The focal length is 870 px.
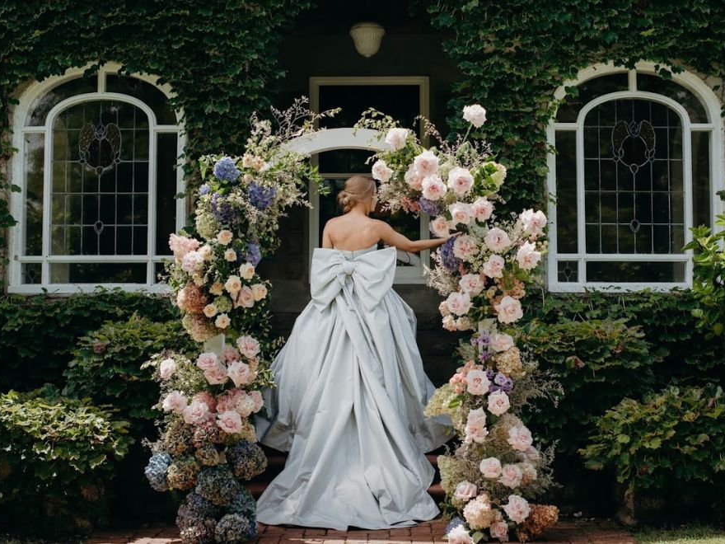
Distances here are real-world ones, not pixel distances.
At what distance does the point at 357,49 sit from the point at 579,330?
12.6 feet

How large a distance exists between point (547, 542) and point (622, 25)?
4571 millimetres

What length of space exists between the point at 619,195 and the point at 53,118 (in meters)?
5.28

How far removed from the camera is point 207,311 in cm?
536

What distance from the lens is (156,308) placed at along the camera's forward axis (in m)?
7.74

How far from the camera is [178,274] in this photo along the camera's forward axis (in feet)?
18.0

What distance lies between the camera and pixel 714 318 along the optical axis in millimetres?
6423

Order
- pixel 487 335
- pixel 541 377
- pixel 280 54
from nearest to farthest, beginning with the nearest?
pixel 487 335, pixel 541 377, pixel 280 54

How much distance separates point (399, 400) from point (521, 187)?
239 centimetres

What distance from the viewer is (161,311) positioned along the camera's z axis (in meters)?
7.73

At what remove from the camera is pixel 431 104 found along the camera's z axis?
9.21m

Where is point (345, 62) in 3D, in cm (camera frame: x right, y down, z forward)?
(-18, -222, 927)

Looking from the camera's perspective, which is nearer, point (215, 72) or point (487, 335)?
point (487, 335)

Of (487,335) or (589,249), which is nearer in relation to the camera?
(487,335)

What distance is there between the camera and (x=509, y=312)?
5296mm

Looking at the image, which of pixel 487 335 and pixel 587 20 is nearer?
pixel 487 335

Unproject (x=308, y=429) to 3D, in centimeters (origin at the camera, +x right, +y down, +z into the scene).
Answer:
(-39, 113, 625)

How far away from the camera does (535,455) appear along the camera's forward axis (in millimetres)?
5517

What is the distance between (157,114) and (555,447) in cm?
461

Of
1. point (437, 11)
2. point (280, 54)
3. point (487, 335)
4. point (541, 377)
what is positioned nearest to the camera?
point (487, 335)

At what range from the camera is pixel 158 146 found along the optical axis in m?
8.09

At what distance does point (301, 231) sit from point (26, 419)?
3.95 m

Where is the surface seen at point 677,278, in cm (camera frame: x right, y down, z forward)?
(287, 6, 793)
